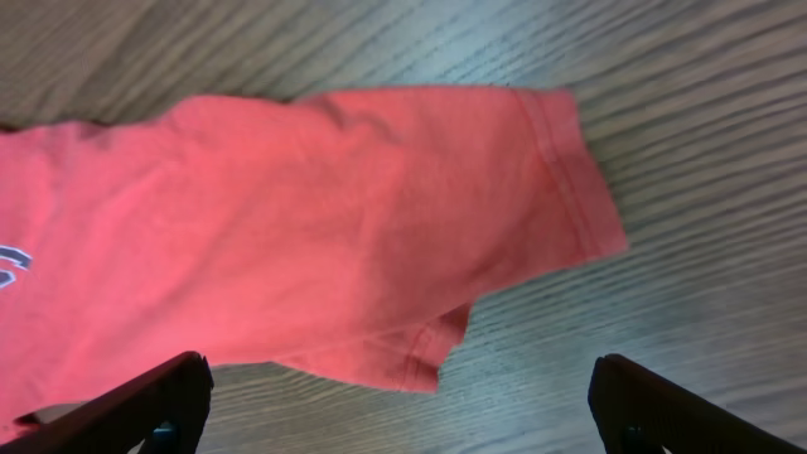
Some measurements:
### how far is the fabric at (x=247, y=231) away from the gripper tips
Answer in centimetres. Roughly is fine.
approx. 16 cm

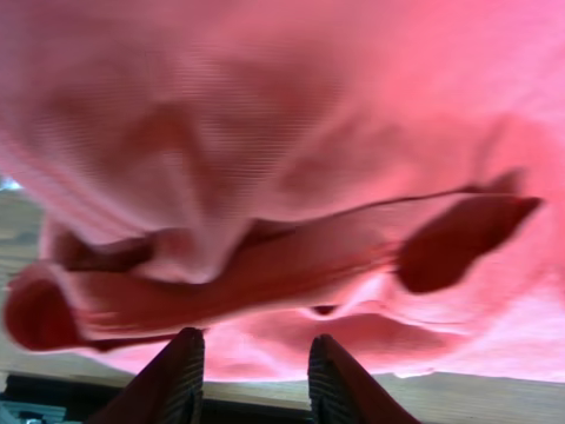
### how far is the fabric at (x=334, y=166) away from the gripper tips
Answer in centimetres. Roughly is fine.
approx. 5 cm

